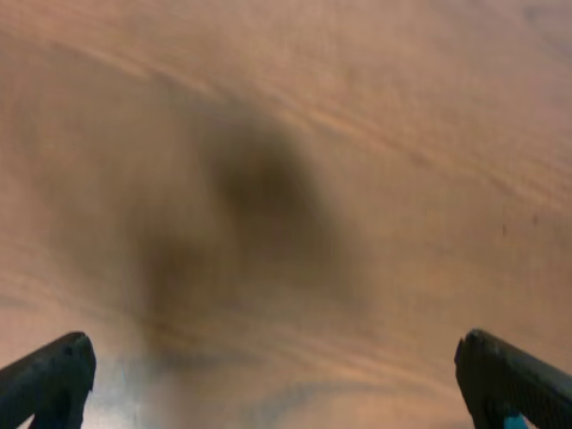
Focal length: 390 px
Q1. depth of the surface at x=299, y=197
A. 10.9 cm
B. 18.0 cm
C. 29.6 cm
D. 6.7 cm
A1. C. 29.6 cm

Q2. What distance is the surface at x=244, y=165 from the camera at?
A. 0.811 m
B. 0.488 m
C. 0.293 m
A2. C. 0.293 m

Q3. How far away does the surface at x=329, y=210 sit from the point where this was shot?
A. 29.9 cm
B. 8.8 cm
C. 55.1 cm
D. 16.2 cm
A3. A. 29.9 cm

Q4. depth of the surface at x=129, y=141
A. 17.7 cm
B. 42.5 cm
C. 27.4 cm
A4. C. 27.4 cm

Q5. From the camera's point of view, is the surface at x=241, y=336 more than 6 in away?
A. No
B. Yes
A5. B. Yes

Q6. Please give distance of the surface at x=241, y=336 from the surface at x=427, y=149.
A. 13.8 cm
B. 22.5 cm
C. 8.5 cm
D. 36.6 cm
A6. B. 22.5 cm

